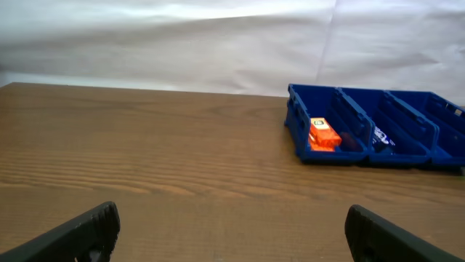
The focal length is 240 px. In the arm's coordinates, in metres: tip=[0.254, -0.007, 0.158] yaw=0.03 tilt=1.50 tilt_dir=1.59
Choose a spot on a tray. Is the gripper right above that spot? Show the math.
Tray: at (367, 124)
Spot straight below the gripper: below the picture
Offset right in the picture ≈ 0.204 m
Offset up in the picture ≈ 0.263 m
Picture right, in the arm's axes = (cos(yaw), sin(yaw)) = (cos(0.03), sin(0.03)) = (1.000, 0.030)
Picture up, in the arm's axes = (-sin(yaw), cos(yaw)) = (-0.030, 1.000)
Move = offset right * picture right + offset up * picture up = 0.204 * (1.000, 0.030) + 0.263 * (-0.030, 1.000) = (0.196, 0.269) m
Target = tip + move = (0.254, -0.007) + (0.196, 0.269) = (0.450, 0.262) m
Distance to move = sqrt(0.196^2 + 0.269^2) = 0.333 m
Lined up (within 0.02 m)? 0.333 >= 0.02, so no
